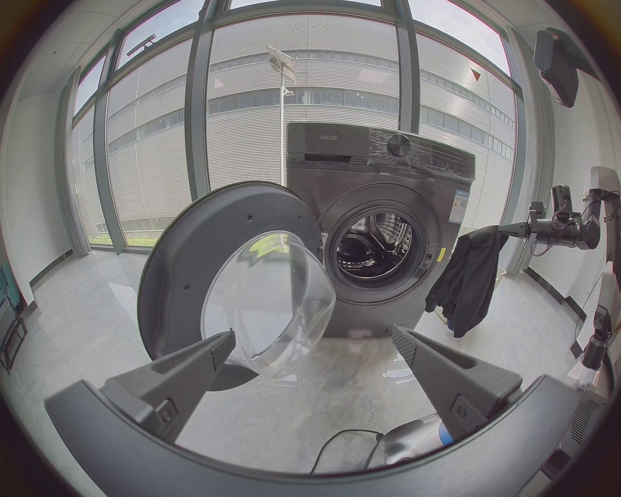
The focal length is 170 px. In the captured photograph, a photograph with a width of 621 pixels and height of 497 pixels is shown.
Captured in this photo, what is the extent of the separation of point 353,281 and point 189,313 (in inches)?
21.17

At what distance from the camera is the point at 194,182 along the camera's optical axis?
1.005 meters

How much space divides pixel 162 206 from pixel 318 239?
164.9 centimetres

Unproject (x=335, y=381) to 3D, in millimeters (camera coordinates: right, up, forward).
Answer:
(102, -526, 553)

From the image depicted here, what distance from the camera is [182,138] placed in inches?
37.39

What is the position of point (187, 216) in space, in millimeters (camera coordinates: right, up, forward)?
(-148, 38, 174)

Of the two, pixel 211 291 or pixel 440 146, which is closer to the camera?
pixel 211 291

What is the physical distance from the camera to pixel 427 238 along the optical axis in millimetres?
494

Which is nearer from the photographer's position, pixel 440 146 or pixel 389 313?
pixel 440 146

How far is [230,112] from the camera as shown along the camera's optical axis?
92.2 cm

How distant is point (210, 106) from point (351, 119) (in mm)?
1032

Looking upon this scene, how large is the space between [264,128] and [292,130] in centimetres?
84.2

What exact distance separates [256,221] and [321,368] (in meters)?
0.658

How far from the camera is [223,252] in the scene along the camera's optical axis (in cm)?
21.6

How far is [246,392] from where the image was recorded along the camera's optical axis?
0.489 m

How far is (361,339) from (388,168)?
73.1 cm

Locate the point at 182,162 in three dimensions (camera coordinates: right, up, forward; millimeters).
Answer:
(-1009, 674, 1041)

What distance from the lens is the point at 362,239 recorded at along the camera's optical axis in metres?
0.807

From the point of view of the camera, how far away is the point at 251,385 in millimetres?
518

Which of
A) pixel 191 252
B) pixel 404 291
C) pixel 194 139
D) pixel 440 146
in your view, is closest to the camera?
pixel 191 252

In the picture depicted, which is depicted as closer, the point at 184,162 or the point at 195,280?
the point at 195,280

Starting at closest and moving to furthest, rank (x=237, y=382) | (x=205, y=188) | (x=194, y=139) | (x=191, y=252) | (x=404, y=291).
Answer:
(x=191, y=252) → (x=237, y=382) → (x=404, y=291) → (x=194, y=139) → (x=205, y=188)

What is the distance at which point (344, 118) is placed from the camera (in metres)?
0.929
